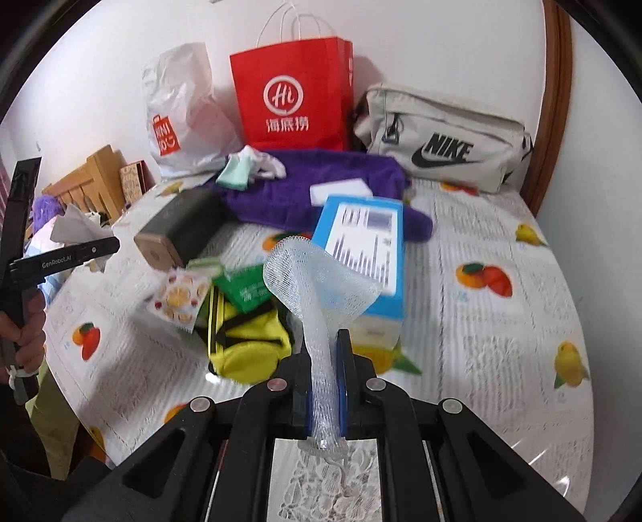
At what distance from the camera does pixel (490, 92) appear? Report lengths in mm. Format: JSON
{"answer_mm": 358}
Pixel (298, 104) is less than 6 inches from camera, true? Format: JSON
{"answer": false}
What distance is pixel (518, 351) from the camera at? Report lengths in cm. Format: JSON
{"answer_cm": 19.0}
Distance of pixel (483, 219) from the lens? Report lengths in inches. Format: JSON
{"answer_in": 13.6}
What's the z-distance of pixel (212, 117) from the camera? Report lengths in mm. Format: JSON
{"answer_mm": 423}
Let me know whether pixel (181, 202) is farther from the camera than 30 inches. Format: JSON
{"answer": false}
